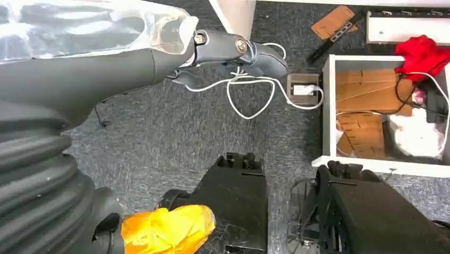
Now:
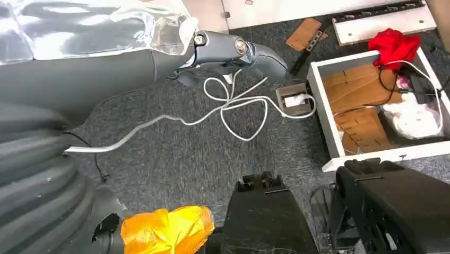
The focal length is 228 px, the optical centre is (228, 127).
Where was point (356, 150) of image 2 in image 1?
[350, 152]
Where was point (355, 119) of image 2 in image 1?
[358, 122]
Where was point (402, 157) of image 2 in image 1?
[391, 171]
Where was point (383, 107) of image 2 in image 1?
[390, 116]
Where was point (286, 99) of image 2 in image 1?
[295, 87]
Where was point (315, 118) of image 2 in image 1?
[319, 112]
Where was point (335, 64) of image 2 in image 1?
[355, 62]
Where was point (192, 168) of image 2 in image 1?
[188, 132]
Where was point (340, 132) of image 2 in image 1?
[340, 132]
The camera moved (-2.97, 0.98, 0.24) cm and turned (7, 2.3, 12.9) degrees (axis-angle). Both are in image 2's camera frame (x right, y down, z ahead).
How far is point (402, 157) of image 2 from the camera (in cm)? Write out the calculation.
In image 1: (391, 171)
Lens distortion: small
With the camera's turn undone = (391, 171) rotated by (-7, -2.3, -12.9) degrees = (390, 162)
Parallax in x = 390 − 402 = -12 px
Pixels from centre = 390 − 228 = 162 px
Depth = (focal length × move right − pixels from centre × move ahead) / parallax = (228 × (-2.97) − 162 × 0.24) / (-12) = (-677.16 − 38.88) / (-12) = -716.04 / (-12) = 59.7 cm
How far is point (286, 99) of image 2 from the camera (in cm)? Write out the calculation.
In image 1: (295, 87)
Lens distortion: small
With the camera's turn undone = (295, 87) rotated by (-7, -2.3, -12.9) degrees = (277, 103)
Parallax in x = 277 − 286 = -9 px, too small to triangulate
Depth by eye ≈ 76.5 cm
